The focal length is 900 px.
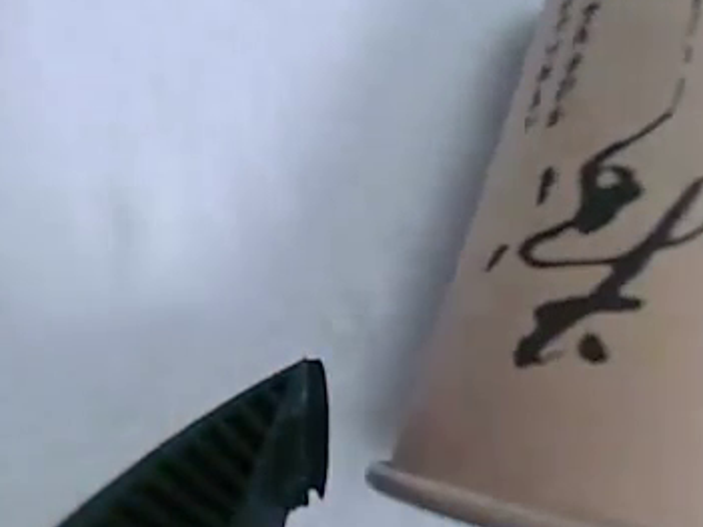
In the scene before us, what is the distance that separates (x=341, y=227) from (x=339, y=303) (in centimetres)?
1.3

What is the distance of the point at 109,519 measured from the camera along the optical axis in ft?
0.324

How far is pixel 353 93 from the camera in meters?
0.153

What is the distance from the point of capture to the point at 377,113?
0.500 feet

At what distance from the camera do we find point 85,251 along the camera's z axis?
15.5 centimetres

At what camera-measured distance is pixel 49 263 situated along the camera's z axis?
0.155 meters

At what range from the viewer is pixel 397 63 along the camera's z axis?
0.152 meters

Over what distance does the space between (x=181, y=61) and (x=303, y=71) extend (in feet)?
0.068

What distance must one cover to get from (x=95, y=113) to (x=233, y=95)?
0.023 meters

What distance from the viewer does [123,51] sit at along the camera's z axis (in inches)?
6.07

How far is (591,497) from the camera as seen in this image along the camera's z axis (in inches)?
3.52

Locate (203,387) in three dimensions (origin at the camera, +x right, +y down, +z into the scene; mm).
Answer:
(-25, 21, 154)

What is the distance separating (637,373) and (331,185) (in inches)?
2.90

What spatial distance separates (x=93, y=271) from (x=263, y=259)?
29 mm

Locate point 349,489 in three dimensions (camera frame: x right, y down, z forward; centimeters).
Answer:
(0.0, 3.9, 15.4)

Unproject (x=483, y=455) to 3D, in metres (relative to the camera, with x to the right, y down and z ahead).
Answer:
(0.015, 0.021, 0.099)

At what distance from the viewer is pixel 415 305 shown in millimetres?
153
